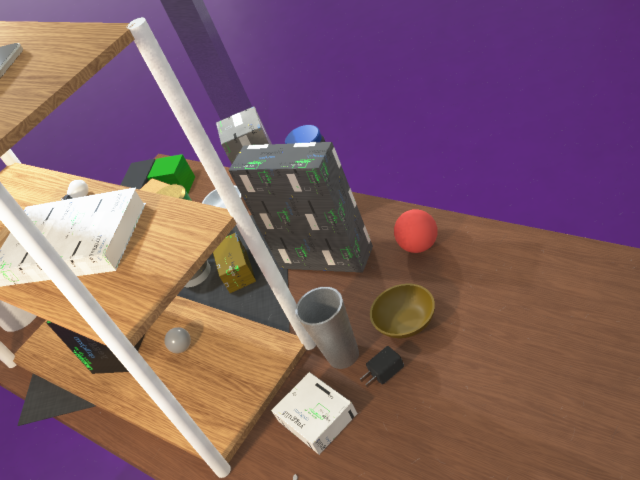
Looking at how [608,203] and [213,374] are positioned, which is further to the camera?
[608,203]

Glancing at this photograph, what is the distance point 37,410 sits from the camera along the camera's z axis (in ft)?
3.79

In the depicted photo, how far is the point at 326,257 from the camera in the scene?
1.14 metres

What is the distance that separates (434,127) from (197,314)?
5.305 ft

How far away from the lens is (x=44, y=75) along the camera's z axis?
0.70 meters

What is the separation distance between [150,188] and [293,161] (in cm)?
43.6

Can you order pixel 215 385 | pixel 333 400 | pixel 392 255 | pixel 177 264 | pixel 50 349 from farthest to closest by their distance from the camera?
pixel 50 349 → pixel 392 255 → pixel 215 385 → pixel 333 400 → pixel 177 264

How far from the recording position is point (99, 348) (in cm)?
109.8

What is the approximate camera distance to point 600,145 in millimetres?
2246

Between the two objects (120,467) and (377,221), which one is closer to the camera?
(377,221)

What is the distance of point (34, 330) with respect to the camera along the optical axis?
4.284ft

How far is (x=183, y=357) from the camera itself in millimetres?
1118

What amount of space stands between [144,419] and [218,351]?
0.14 m

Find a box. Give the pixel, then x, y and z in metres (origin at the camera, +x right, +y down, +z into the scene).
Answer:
(314,412), at (-0.007, 0.225, 0.949)

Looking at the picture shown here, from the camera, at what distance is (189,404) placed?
41.25 inches

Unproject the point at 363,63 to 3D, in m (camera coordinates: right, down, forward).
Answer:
(0.182, -0.740, 3.056)

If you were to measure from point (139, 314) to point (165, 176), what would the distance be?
64.7 cm

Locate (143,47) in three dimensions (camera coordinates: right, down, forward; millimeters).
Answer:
(-177, -193, 732)
